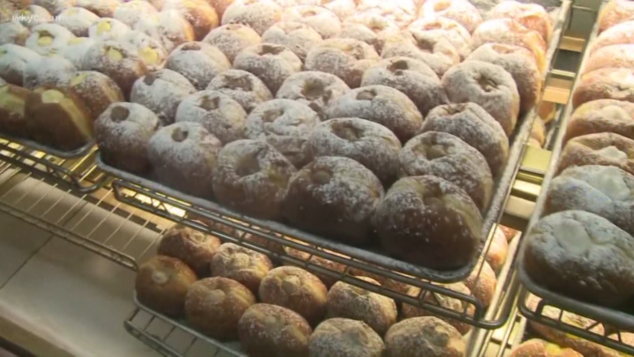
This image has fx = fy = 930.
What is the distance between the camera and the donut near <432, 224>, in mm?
738
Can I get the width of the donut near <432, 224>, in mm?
85
